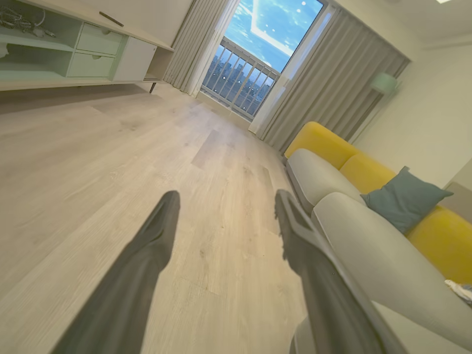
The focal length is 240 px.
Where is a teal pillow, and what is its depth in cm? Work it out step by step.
Pixel: (408, 197)
Edge pixels: (393, 178), (424, 216)
Apparent size = sqrt((424 - 393)^2 + (216 - 178)^2) = 49 px
Real size ≈ 36.5 cm
Depth = focal length * real size / apparent size = 240 * 36.5 / 49 = 178.8 cm
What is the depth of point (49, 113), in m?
1.204
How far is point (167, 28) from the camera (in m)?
2.898
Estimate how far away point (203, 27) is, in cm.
326.2
